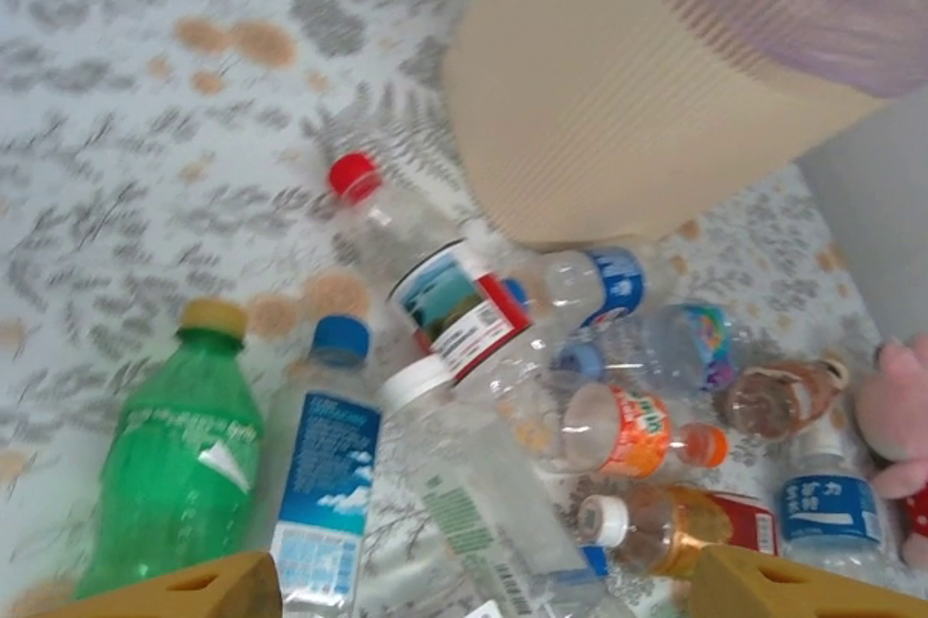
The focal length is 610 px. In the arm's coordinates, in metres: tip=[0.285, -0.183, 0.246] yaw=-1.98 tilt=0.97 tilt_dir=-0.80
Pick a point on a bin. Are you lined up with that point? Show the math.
Bin: pixel (633, 123)
Going straight down, the gripper lands at: (248, 612)
Error right in the picture ≈ 0.153 m
Error up in the picture ≈ 0.250 m
Picture right, in the arm's axes = (cos(yaw), sin(yaw)) = (cos(-1.98), sin(-1.98)) = (-0.398, -0.917)
Picture up, in the arm's axes = (-sin(yaw), cos(yaw)) = (0.917, -0.398)
Move = error right × picture right + error up × picture up = 0.153 × (-0.398, -0.917) + 0.250 × (0.917, -0.398) = (0.168, -0.240) m
Goal = tip + move = (0.285, -0.183) + (0.168, -0.240) = (0.453, -0.423) m
Length of the move = √(0.168² + (-0.240)²) = 0.293 m
Lined up (within 0.02 m)? 0.293 ≥ 0.02, so no
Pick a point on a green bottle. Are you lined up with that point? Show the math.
Green bottle: pixel (172, 461)
Going straight down, the gripper lands at: (248, 612)
Error right in the picture ≈ -0.044 m
Error up in the picture ≈ 0.055 m
Picture right, in the arm's axes = (cos(yaw), sin(yaw)) = (cos(-1.98), sin(-1.98)) = (-0.398, -0.917)
Picture up, in the arm's axes = (-sin(yaw), cos(yaw)) = (0.917, -0.398)
Move = error right × picture right + error up × picture up = -0.044 × (-0.398, -0.917) + 0.055 × (0.917, -0.398) = (0.068, 0.018) m
Goal = tip + move = (0.285, -0.183) + (0.068, 0.018) = (0.353, -0.165) m
Length of the move = √(0.068² + 0.018²) = 0.070 m
Lined up (within 0.02 m)? 0.070 ≥ 0.02, so no
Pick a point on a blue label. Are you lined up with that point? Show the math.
Blue label: pixel (321, 500)
Going straight down, the gripper lands at: (248, 612)
Error right in the picture ≈ 0.017 m
Error up in the picture ≈ 0.044 m
Picture right, in the arm's axes = (cos(yaw), sin(yaw)) = (cos(-1.98), sin(-1.98)) = (-0.398, -0.917)
Picture up, in the arm's axes = (-sin(yaw), cos(yaw)) = (0.917, -0.398)
Move = error right × picture right + error up × picture up = 0.017 × (-0.398, -0.917) + 0.044 × (0.917, -0.398) = (0.034, -0.033) m
Goal = tip + move = (0.285, -0.183) + (0.034, -0.033) = (0.319, -0.216) m
Length of the move = √(0.034² + (-0.033)²) = 0.047 m
Lined up (within 0.02 m)? 0.047 ≥ 0.02, so no
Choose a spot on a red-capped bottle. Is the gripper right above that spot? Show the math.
Red-capped bottle: pixel (441, 292)
Going straight down, the gripper lands at: (248, 612)
Error right in the picture ≈ 0.074 m
Error up in the picture ≈ 0.164 m
Picture right, in the arm's axes = (cos(yaw), sin(yaw)) = (cos(-1.98), sin(-1.98)) = (-0.398, -0.917)
Picture up, in the arm's axes = (-sin(yaw), cos(yaw)) = (0.917, -0.398)
Move = error right × picture right + error up × picture up = 0.074 × (-0.398, -0.917) + 0.164 × (0.917, -0.398) = (0.121, -0.133) m
Goal = tip + move = (0.285, -0.183) + (0.121, -0.133) = (0.406, -0.316) m
Length of the move = √(0.121² + (-0.133)²) = 0.180 m
Lined up (within 0.02 m)? 0.180 ≥ 0.02, so no
